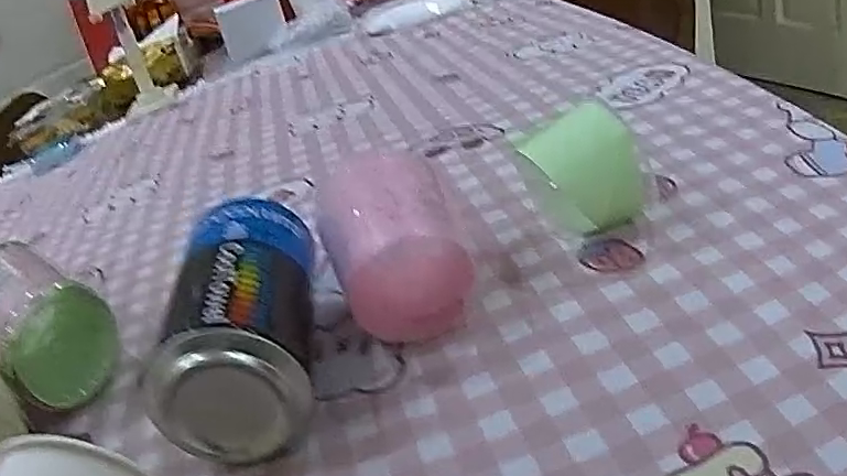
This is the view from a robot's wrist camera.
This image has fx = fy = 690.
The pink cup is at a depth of 27.6 centimeters.
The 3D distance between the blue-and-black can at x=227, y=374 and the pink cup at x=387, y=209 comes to 9.7 centimeters.
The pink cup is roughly 5.5 centimeters across.
